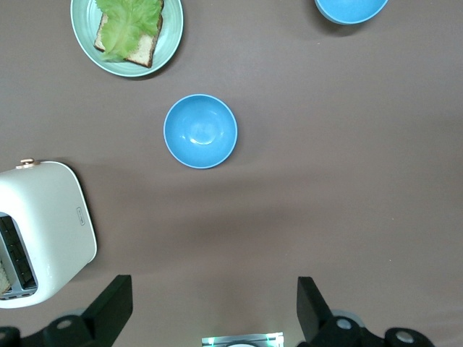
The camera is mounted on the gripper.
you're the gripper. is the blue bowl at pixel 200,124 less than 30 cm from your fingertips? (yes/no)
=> No.
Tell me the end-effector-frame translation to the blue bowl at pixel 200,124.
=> 5.6 cm left / 12.9 cm up / 39.5 cm forward.
